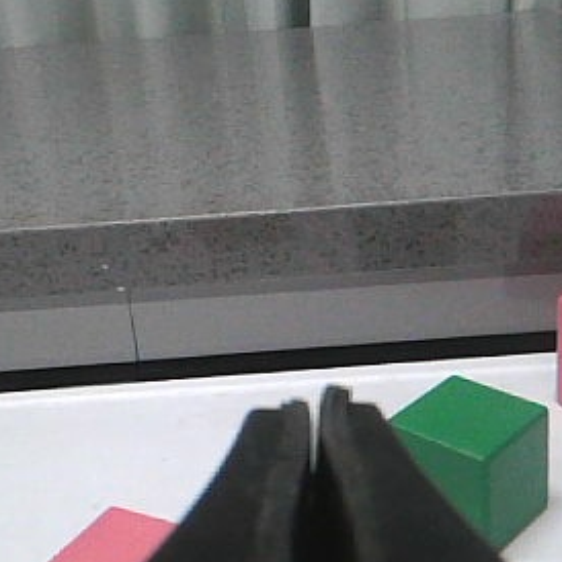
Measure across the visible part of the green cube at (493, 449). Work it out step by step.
Real span: about 6.5 cm
Edges: (434, 388), (544, 503)
Span in pixels = sqrt((544 - 434)^2 + (503 - 388)^2) = 159 px
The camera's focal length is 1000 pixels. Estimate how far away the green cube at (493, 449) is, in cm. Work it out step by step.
Depth = focal length * real span / span in pixels = 1000 * 6.5 / 159 = 40.9 cm
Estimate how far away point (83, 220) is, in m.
0.542
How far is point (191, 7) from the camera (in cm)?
113.7
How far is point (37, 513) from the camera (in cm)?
45.9
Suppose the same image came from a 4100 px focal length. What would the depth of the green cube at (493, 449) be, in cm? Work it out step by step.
Depth = focal length * real span / span in pixels = 4100 * 6.5 / 159 = 167.6 cm
